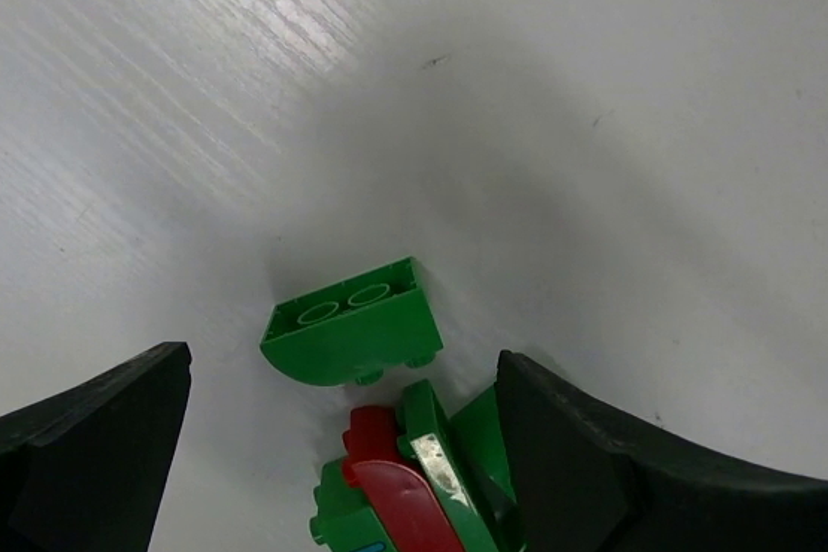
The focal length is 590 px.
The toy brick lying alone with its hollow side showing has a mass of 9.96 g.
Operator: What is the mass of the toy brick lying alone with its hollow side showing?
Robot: Its mass is 9.96 g.
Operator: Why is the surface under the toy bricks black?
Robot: It's light grey, not black.
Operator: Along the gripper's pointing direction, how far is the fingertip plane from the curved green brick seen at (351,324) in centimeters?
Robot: 1.2cm.
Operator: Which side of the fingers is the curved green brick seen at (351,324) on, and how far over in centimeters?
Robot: 0.3cm to the right.
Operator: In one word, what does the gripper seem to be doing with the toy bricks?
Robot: Grasping
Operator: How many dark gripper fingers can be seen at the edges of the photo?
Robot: There are two gripper fingers.
